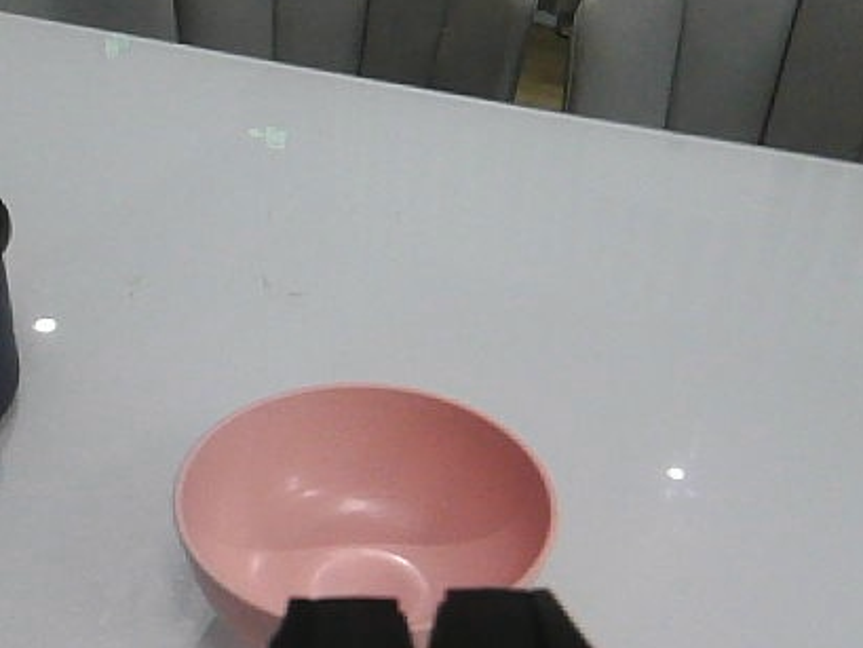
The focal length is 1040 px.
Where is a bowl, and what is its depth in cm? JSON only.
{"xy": [391, 492], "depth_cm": 42.0}
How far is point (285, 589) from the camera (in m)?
0.384
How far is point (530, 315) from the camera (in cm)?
59.4
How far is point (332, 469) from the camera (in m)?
0.416
